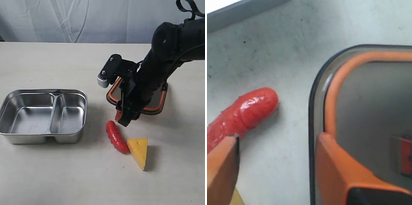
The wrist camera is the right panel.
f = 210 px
<question>pointing line of jaws within 50 millimetres of the lid seen at (x=369, y=120)
Reply YES or NO.</question>
<answer>NO.</answer>
<question>What's the lateral misalignment of the sausage seen at (x=235, y=124) relative to the jaws? Measure in mm. Count left as positive.</question>
<answer>33</answer>
<question>I need the approach-axis distance from the fingertips to the lid seen at (x=369, y=120). Measure in mm.</question>
<answer>64</answer>
<question>I want to know how far the sausage seen at (x=235, y=124) is from the camera. Measure in mm.</question>
<answer>165</answer>
